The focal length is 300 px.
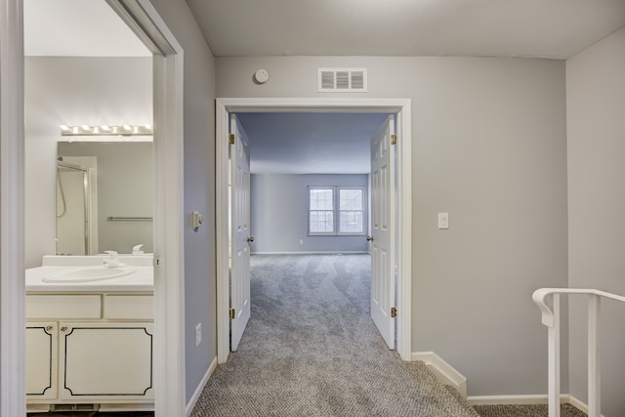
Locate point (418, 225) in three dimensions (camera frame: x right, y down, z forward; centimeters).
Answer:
(82, 13, 229)

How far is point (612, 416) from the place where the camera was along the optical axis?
2066mm

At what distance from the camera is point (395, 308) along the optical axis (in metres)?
2.42

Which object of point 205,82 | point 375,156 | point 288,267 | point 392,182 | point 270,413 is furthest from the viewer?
point 288,267

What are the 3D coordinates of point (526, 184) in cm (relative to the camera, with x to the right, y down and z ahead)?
(169, -19, 234)

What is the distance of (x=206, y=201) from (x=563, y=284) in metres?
2.83

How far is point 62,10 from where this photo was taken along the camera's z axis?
5.73 feet

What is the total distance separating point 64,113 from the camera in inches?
87.5

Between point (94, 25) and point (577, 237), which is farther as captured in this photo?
point (577, 237)

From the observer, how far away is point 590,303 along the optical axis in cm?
132

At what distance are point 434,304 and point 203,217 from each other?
72.3 inches

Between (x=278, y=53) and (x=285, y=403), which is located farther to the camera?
(x=278, y=53)

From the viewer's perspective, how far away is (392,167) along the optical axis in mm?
2469

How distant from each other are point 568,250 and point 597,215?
34 centimetres

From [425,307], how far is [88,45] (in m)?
3.10

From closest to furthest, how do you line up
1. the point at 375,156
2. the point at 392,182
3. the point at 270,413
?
the point at 270,413, the point at 392,182, the point at 375,156

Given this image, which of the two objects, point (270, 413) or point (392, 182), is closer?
point (270, 413)

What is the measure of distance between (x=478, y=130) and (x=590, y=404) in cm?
179

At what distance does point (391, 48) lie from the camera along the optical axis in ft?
7.18

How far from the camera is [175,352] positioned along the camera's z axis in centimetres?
152

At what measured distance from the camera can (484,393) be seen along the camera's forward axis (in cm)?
237

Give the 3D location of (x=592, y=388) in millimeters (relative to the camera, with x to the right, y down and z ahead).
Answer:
(1222, 785, 1295)

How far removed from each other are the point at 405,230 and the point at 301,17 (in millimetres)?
1623
